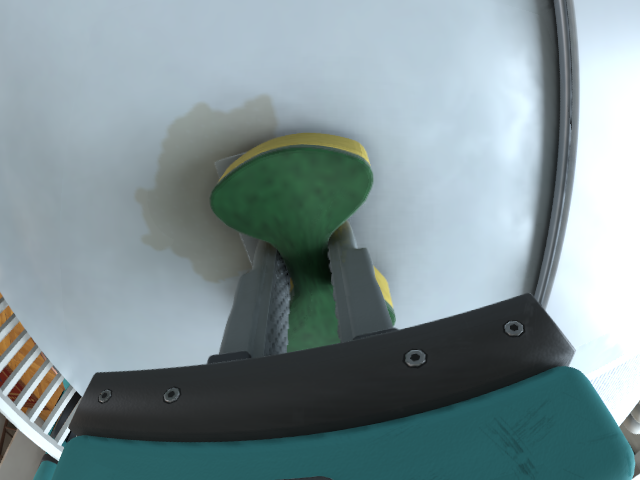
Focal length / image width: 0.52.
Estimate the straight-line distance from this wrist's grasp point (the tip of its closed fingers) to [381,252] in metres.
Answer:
0.041

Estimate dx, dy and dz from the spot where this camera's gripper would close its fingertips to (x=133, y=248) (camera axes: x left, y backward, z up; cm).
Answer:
(9.5, -0.7, -0.2)

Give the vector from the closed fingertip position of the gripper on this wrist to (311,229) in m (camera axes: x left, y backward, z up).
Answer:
(-0.003, 0.030, 0.007)

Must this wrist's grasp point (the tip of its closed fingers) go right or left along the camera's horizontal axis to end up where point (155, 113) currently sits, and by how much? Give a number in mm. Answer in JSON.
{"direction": "left", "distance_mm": 68}

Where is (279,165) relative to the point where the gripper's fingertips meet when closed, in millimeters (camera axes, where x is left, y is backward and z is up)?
(8, 41, 28)

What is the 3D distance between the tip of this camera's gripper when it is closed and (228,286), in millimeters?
54

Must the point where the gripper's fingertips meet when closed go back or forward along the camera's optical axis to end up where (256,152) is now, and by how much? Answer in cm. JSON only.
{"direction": "back", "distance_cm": 3.2}

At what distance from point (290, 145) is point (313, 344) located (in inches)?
3.63

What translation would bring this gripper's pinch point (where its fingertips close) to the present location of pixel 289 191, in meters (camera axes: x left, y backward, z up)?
(0.005, 0.037, 0.020)

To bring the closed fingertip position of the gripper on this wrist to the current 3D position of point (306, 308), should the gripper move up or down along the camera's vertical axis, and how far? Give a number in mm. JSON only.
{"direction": "down", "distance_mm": 27}

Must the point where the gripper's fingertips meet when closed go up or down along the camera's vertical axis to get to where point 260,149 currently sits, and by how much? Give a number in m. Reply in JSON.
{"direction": "up", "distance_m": 0.038}

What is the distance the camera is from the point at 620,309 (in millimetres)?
188

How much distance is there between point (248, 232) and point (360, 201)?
43 mm

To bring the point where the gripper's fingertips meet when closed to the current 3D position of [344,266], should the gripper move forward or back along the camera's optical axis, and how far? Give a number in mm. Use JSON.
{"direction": "back", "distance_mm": 42}

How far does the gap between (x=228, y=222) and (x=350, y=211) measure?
0.046 metres

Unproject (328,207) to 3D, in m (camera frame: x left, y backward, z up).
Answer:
(-0.003, -0.119, 0.012)

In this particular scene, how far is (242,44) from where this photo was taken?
0.387 feet

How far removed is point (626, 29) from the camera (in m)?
0.094

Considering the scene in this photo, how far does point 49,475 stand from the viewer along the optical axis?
283 mm

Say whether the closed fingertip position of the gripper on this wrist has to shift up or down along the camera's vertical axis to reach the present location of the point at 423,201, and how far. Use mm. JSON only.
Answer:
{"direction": "up", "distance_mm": 21}
